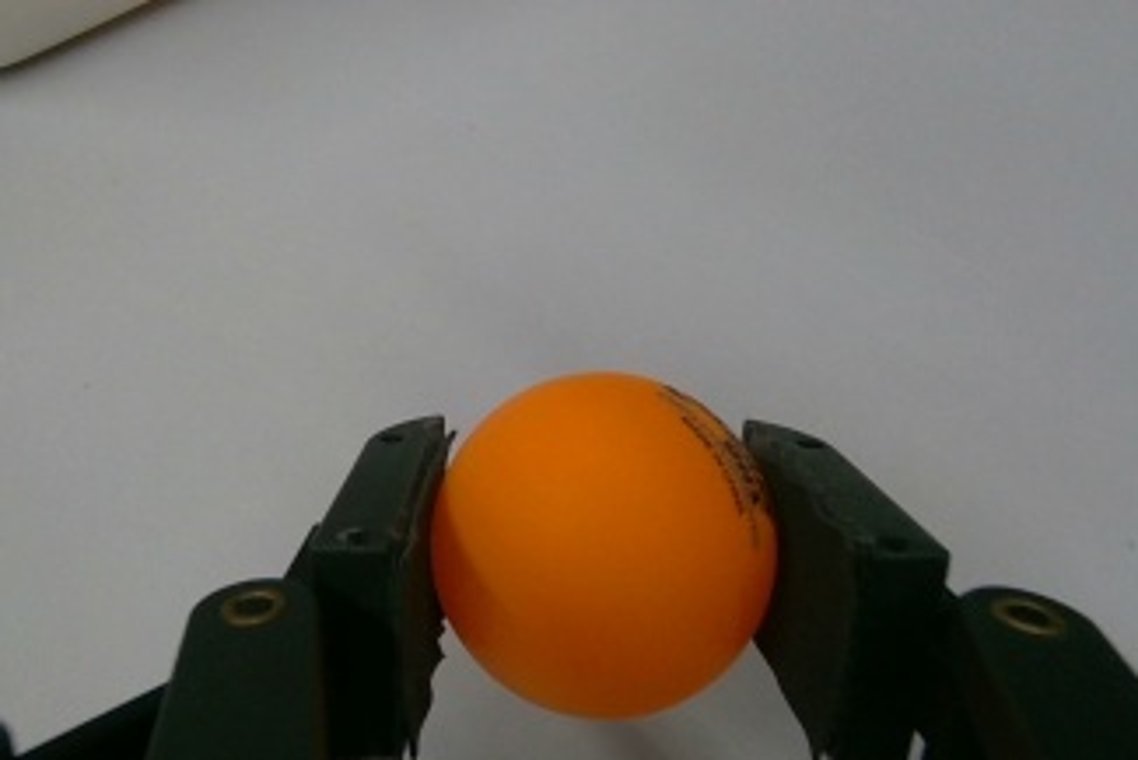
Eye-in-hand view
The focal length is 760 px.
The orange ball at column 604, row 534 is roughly 3.6 centimetres across.
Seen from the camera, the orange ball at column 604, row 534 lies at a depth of 7.4 centimetres.
